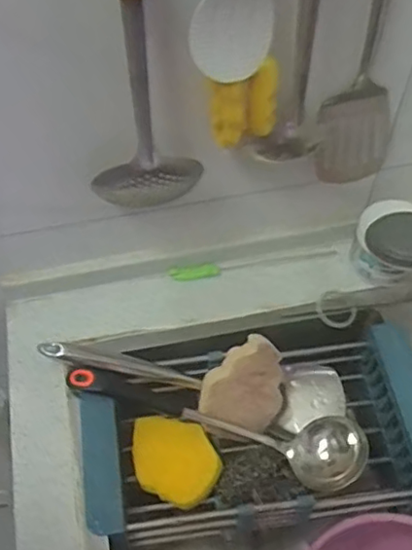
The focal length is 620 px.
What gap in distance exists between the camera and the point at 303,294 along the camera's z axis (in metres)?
0.752

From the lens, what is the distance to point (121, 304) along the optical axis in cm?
73.7

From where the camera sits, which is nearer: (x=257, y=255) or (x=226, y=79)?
(x=226, y=79)

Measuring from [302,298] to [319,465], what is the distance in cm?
19.5

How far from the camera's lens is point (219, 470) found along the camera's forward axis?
0.668 meters

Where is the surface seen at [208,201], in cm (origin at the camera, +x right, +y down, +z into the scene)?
(0.2, -8.2, 70.8)

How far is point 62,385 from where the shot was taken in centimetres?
67.4

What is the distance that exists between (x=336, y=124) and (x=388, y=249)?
14.5 centimetres

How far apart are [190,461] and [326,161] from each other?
1.148ft

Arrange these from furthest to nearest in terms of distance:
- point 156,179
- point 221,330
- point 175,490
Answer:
point 221,330 → point 175,490 → point 156,179

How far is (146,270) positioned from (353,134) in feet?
0.928

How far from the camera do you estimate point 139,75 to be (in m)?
0.540

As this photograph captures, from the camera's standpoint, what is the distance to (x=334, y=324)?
29.35 inches

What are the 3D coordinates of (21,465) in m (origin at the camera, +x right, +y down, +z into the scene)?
(-0.190, 0.196, 0.616)

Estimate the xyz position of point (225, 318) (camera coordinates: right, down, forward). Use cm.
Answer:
(2.3, 5.2, 73.6)

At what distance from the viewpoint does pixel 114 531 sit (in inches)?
23.16

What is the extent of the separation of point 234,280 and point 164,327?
0.344ft

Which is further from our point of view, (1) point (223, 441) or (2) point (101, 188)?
(1) point (223, 441)

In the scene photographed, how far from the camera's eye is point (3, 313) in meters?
0.746

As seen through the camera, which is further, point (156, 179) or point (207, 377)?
point (207, 377)

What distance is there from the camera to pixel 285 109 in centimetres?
56.2

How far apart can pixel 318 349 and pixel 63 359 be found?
0.988 feet

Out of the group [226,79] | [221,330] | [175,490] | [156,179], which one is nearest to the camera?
[226,79]
